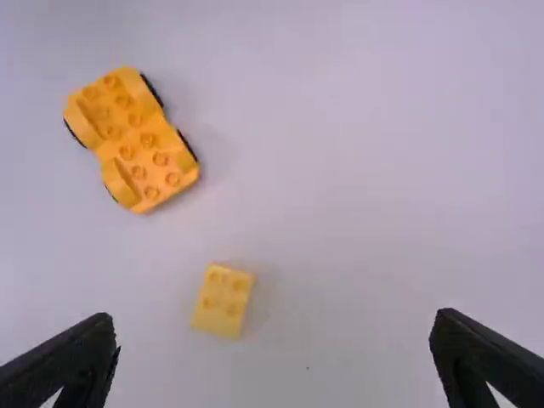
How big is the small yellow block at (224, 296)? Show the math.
Actual size ≈ 4.3 cm
Opposite edges: (214, 333), (232, 269)
Apparent size = √((232 - 214)² + (333 - 269)²) = 66 px
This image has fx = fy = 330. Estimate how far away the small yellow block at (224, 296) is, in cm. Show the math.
Depth = focal length · actual size / apparent size = 330 · 4.3 / 66 = 21.5 cm
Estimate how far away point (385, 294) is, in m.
0.240
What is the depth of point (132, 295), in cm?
23.0
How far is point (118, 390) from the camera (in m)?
0.223
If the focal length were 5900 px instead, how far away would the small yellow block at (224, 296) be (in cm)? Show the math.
Depth = focal length · actual size / apparent size = 5900 · 4.3 / 66 = 384.4 cm
